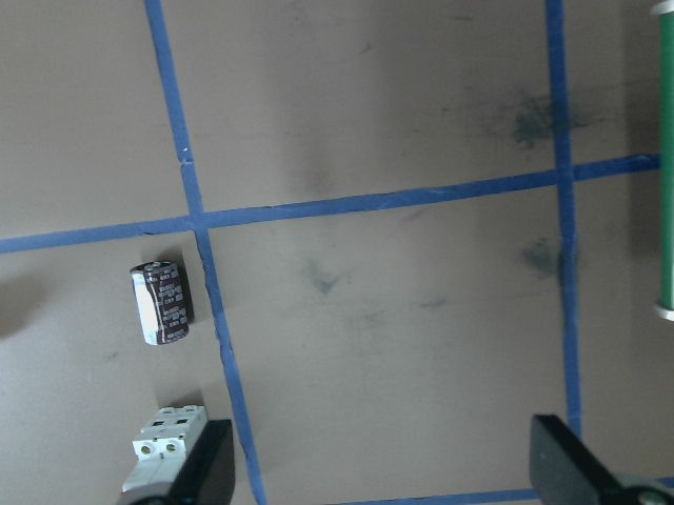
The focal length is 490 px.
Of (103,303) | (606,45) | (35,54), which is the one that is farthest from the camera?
(103,303)

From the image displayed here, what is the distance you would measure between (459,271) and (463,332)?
1.76 inches

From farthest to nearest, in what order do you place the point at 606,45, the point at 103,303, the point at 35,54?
the point at 103,303
the point at 35,54
the point at 606,45

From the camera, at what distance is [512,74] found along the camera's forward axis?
0.297 metres

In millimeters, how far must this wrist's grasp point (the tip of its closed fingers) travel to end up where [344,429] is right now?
216

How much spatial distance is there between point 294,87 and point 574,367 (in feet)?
0.883

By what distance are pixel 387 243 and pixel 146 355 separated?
0.194m

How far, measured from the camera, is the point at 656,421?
34.7 cm

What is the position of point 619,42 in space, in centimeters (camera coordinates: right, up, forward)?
(16.4, 12.4, 28.6)

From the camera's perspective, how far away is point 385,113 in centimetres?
30.8

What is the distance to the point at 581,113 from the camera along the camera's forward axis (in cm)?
29.8

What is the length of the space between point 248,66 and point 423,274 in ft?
0.578

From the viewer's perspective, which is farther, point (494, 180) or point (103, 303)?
point (103, 303)

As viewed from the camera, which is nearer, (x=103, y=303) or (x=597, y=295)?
(x=597, y=295)

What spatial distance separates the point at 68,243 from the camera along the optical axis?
34.0cm

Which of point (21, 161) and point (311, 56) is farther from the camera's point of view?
point (21, 161)

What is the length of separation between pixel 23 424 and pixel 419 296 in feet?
1.055

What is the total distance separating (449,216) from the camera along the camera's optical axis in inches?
12.62

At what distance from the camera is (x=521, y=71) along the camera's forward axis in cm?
29.6

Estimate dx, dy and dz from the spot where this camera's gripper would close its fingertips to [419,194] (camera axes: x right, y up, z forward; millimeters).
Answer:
(39, 96, 158)

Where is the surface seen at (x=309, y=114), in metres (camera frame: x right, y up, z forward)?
(-0.021, 0.088, 0.310)

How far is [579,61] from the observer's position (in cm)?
29.1

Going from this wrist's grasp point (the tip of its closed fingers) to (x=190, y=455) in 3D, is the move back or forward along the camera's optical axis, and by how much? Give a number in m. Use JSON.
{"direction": "back", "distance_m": 0.036}

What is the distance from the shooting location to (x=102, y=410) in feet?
1.216

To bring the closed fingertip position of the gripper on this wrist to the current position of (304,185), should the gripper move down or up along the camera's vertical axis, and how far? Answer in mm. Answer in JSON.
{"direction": "up", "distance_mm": 102}

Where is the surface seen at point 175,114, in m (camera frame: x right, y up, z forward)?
(-0.107, 0.089, 0.315)

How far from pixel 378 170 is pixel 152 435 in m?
0.235
